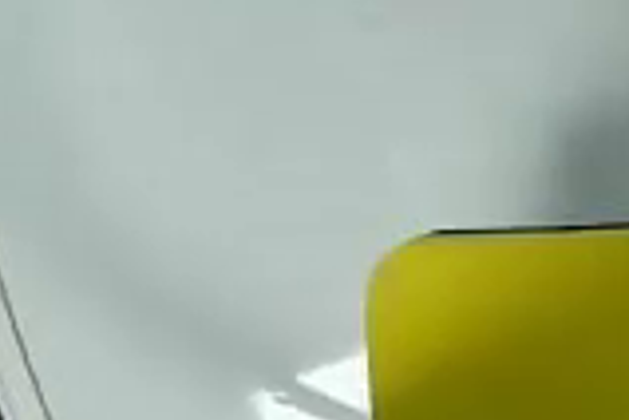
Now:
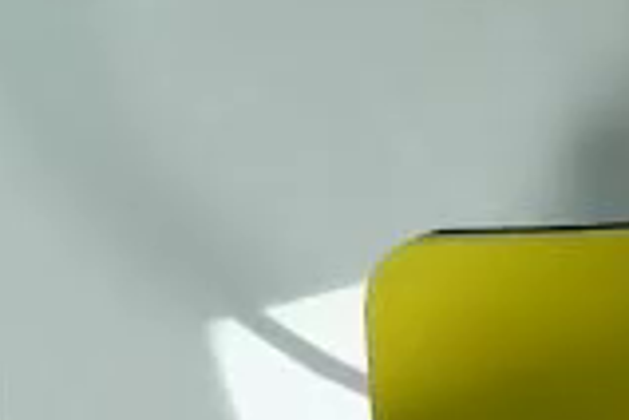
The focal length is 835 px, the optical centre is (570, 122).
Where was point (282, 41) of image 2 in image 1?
[365, 111]
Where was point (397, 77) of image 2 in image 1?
[490, 130]
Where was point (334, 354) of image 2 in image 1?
out of view
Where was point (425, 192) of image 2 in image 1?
hidden
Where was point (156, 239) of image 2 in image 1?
[261, 332]
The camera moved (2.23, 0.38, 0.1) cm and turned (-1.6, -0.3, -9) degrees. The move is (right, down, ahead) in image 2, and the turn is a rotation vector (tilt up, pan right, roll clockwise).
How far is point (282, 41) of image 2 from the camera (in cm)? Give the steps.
Same point in image 1: (365, 111)
Lens distortion: too large to triangulate
Depth ≈ 18.5 cm
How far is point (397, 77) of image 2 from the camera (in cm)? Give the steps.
Same point in image 1: (490, 130)
Lens distortion: small
Without the rotation = (490, 130) rotated by (1.6, 0.3, 9) degrees = (496, 95)
Parallax in x = 496 − 397 = 99 px
Pixels from centre = 496 − 570 = -74 px
Depth = (focal length × move right − pixels from centre × move ahead) / parallax = (835 × 2.23 − (-74) × 0.1) / 99 = (1862.05 − (-7.4)) / 99 = 1869.45 / 99 = 18.9 cm
